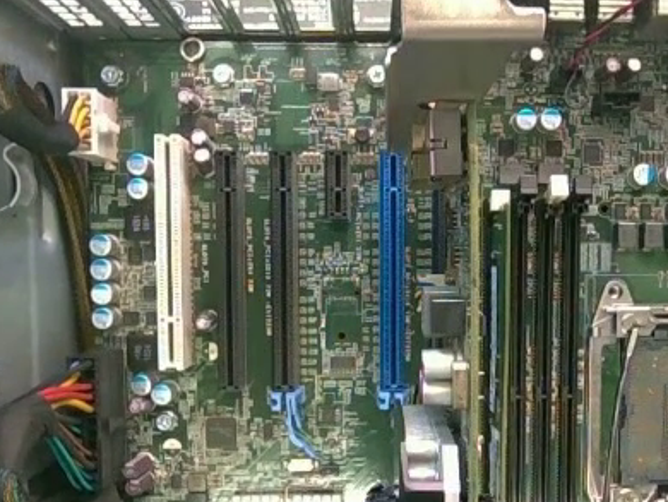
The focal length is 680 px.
* **estimated 3D distance, the surface at (574, 482) to the green motherboard at (324, 319):** 11.8 cm
* **sensor-to-green motherboard at (324, 319) distance:** 26.2 cm
* **the surface at (240, 463) depth (from camera):** 26.2 cm
* **true distance the surface at (131, 148) to the surface at (286, 295):** 8.1 cm
